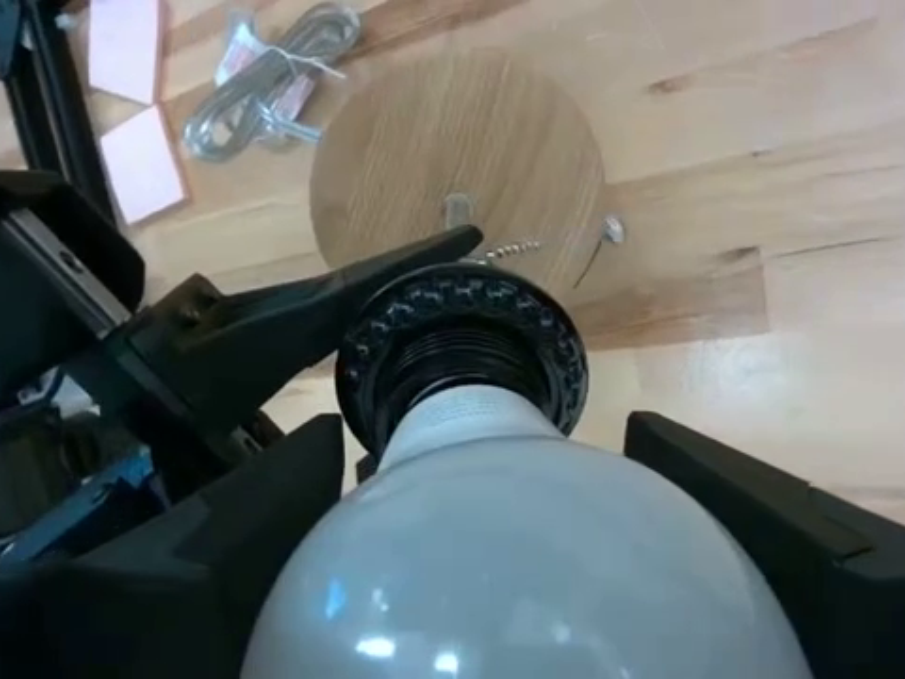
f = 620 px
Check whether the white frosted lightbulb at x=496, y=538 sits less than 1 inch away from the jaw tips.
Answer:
Nope
